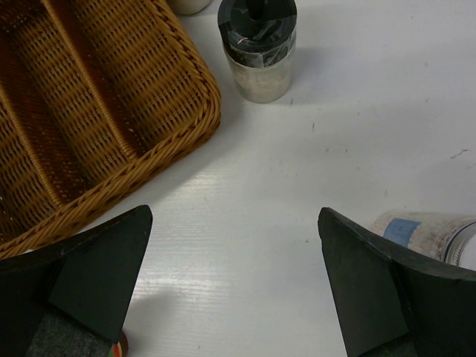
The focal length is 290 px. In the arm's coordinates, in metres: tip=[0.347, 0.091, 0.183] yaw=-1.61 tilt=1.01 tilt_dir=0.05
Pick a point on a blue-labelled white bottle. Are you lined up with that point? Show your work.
Blue-labelled white bottle: at (418, 232)
Where the gripper would land, going straight down: (262, 213)
Error right in the image ≈ 0.119 m
Error up in the image ≈ -0.012 m
Image right, in the arm's axes = (cos(yaw), sin(yaw)) = (cos(-1.61), sin(-1.61)) = (-0.039, -0.999)
Image up, in the arm's axes = (-sin(yaw), cos(yaw)) = (0.999, -0.039)
Move = error right × image right + error up × image up = 0.119 × (-0.039, -0.999) + (-0.012) × (0.999, -0.039) = (-0.017, -0.118) m
New position = tip + move = (0.347, 0.091) + (-0.017, -0.118) = (0.330, -0.027) m
Distance to move = √((-0.017)² + (-0.118)²) = 0.119 m
Lined up (within 0.02 m)? 0.119 ≥ 0.02, so no
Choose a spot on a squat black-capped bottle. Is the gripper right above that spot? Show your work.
Squat black-capped bottle: at (258, 44)
Where the gripper would land, going straight down: (262, 213)
Error right in the image ≈ 0.006 m
Error up in the image ≈ 0.126 m
Image right, in the arm's axes = (cos(yaw), sin(yaw)) = (cos(-1.61), sin(-1.61)) = (-0.039, -0.999)
Image up, in the arm's axes = (-sin(yaw), cos(yaw)) = (0.999, -0.039)
Move = error right × image right + error up × image up = 0.006 × (-0.039, -0.999) + 0.126 × (0.999, -0.039) = (0.126, -0.011) m
New position = tip + move = (0.347, 0.091) + (0.126, -0.011) = (0.473, 0.080) m
Distance to move = √(0.126² + (-0.011)²) = 0.126 m
Lined up (within 0.02 m)? 0.126 ≥ 0.02, so no
